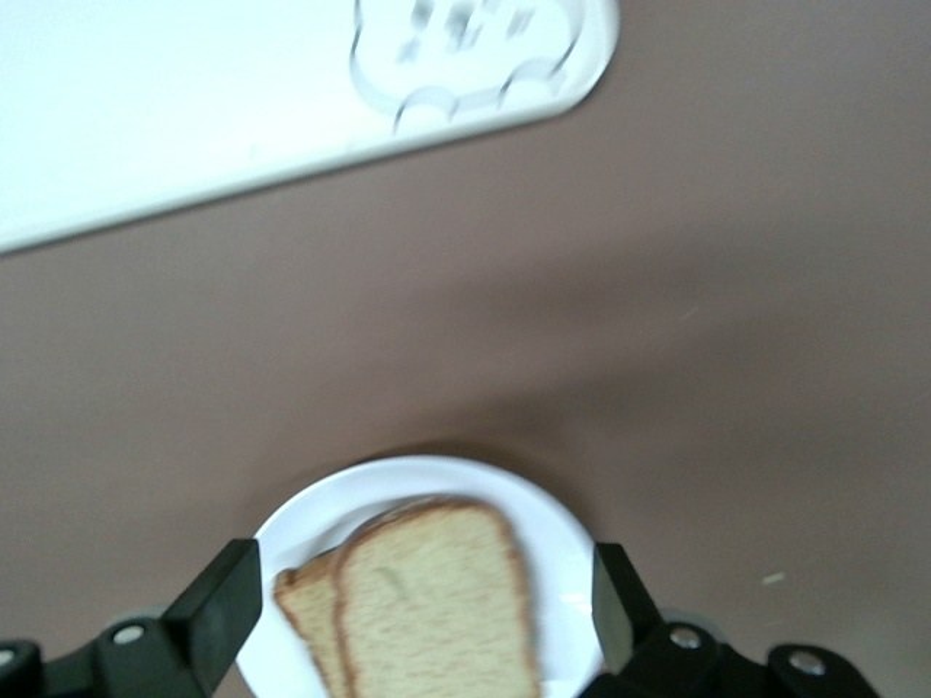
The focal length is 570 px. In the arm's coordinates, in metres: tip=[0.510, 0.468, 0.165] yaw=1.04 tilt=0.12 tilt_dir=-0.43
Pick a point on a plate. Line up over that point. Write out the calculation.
Plate: pixel (560, 531)
Spot straight below the gripper: (444, 386)
Gap right in the image ≈ 0.065 m
Gap up in the image ≈ -0.079 m
Image right, in the arm's axes = (cos(yaw), sin(yaw)) = (cos(1.04), sin(1.04)) = (0.506, 0.862)
Image up, in the arm's axes = (-sin(yaw), cos(yaw)) = (-0.862, 0.506)
Move = gap right × image right + gap up × image up = 0.065 × (0.506, 0.862) + (-0.079) × (-0.862, 0.506) = (0.101, 0.016) m
Target = tip + move = (0.510, 0.468) + (0.101, 0.016) = (0.611, 0.484) m
Distance to move = √(0.101² + 0.016²) = 0.102 m
Already lined up (within 0.02 m)? 0.102 ≥ 0.02, so no
